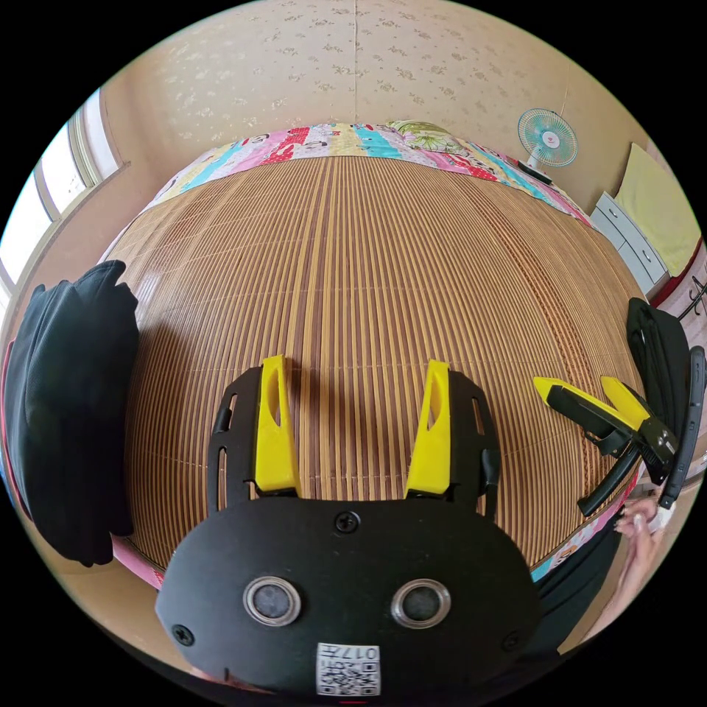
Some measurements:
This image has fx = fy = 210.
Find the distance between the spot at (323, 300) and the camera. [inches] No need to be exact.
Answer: approx. 9 inches
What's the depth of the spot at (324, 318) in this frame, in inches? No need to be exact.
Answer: approx. 9 inches
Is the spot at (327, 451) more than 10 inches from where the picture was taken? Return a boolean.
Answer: false
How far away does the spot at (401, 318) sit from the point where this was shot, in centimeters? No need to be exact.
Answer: approx. 23 centimeters
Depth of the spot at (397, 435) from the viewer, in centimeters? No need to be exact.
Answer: approx. 18 centimeters
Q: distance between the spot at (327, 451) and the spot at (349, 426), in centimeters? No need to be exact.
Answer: approx. 3 centimeters
